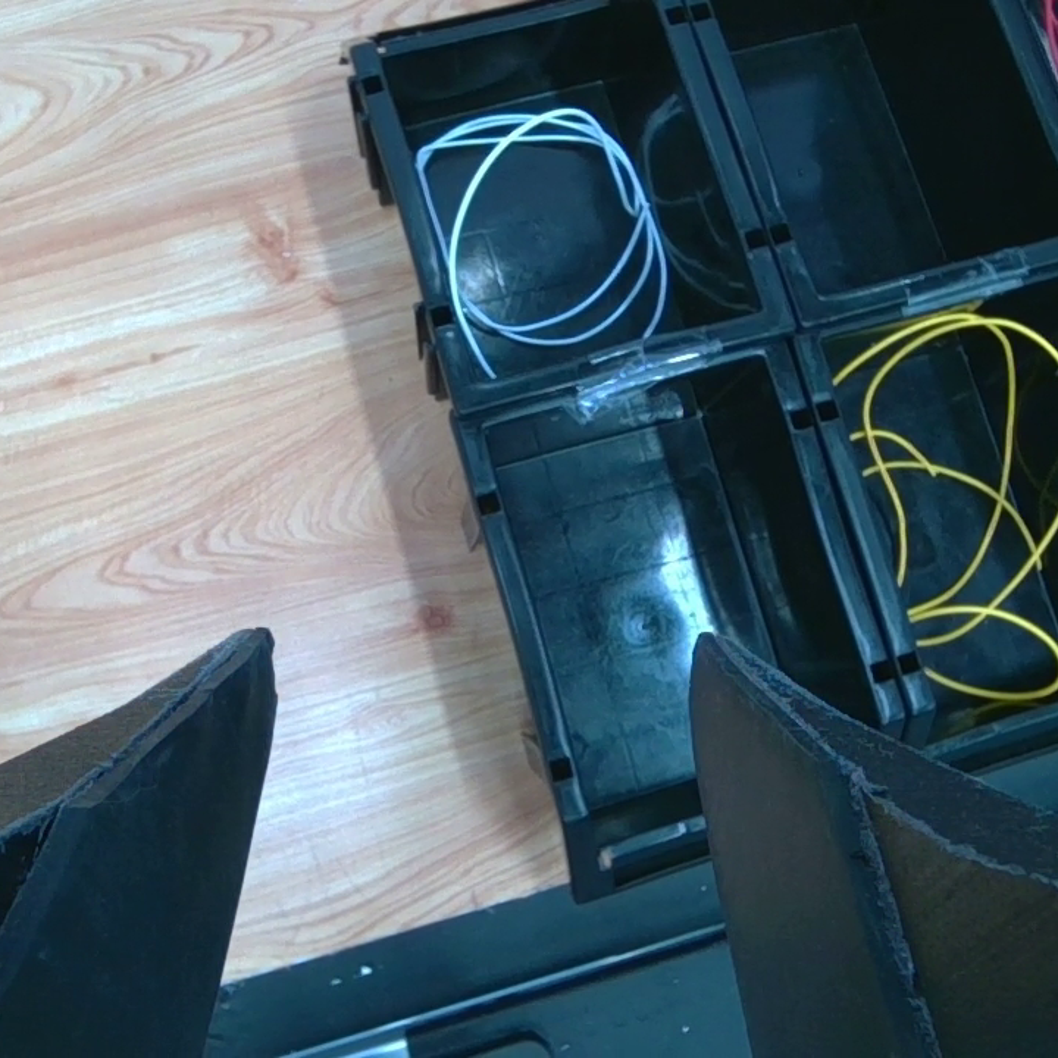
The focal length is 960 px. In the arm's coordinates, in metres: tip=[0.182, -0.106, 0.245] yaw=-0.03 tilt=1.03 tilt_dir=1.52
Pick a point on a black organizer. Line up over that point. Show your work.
Black organizer: pixel (867, 159)
Where the gripper would land: (460, 672)
Error right in the picture ≈ 0.175 m
Error up in the picture ≈ 0.225 m
Picture right, in the arm's axes = (cos(yaw), sin(yaw)) = (cos(-0.03), sin(-0.03)) = (1.000, -0.030)
Picture up, in the arm's axes = (-sin(yaw), cos(yaw)) = (0.030, 1.000)
Move = error right × picture right + error up × picture up = 0.175 × (1.000, -0.030) + 0.225 × (0.030, 1.000) = (0.182, 0.220) m
Target = tip + move = (0.182, -0.106) + (0.182, 0.220) = (0.364, 0.114) m
Distance to move = √(0.182² + 0.220²) = 0.286 m
Lined up before moving (within 0.02 m)? 0.286 ≥ 0.02, so no
